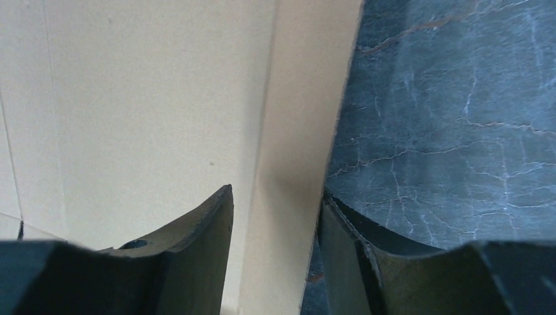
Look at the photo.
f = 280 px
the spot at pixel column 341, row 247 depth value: 89 mm
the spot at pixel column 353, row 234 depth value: 83 mm
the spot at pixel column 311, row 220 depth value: 161 mm
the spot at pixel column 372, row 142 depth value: 146 mm
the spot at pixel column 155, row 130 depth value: 192 mm
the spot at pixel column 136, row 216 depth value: 224 mm
